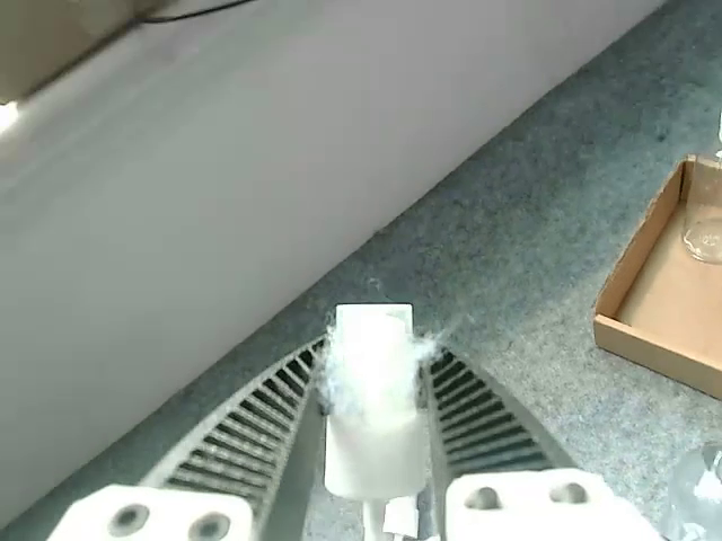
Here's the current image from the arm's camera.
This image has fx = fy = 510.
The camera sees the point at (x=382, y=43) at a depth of thirty-nine centimetres.
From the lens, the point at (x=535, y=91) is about fifty-one centimetres away.
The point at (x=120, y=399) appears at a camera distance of forty-four centimetres.
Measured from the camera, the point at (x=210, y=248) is forty-one centimetres away.
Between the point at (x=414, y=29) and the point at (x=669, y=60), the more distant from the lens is the point at (x=669, y=60).
